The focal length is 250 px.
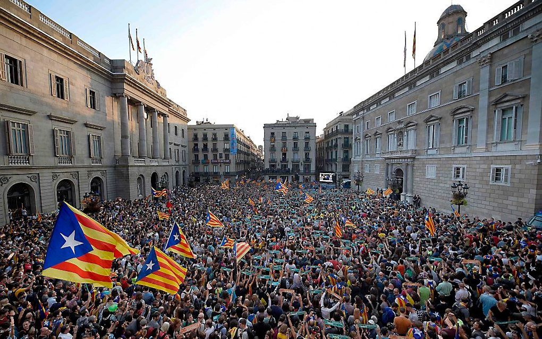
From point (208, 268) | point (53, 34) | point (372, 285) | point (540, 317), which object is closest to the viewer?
point (540, 317)

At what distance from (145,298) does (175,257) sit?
11.3 feet

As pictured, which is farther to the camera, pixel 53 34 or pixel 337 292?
pixel 53 34

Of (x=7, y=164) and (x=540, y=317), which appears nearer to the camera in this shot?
(x=540, y=317)

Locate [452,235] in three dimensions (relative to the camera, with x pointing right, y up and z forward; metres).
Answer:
(9.66, -3.51, 13.16)

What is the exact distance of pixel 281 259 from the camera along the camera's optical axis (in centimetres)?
1087

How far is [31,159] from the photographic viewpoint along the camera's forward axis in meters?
19.1

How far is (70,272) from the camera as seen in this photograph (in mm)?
5766

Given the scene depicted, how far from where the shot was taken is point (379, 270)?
349 inches

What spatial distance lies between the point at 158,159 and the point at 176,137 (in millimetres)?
11716

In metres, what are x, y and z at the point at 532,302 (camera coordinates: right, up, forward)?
(6.88, -3.49, 6.52)

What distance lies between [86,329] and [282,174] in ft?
177

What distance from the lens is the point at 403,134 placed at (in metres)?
30.0

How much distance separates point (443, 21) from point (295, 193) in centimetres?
3684

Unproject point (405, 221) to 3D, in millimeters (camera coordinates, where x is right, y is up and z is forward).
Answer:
(8957, -3459, 16562)

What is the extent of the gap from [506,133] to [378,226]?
37.5 feet

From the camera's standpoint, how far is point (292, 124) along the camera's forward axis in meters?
59.6

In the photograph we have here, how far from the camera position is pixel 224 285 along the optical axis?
28.1ft

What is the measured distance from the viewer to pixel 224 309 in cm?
724

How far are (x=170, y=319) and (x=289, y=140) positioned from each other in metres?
54.9

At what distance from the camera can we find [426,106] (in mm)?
25734

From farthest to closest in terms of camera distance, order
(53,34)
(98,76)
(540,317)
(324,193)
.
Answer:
(324,193) → (98,76) → (53,34) → (540,317)

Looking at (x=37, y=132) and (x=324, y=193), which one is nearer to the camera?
(x=37, y=132)
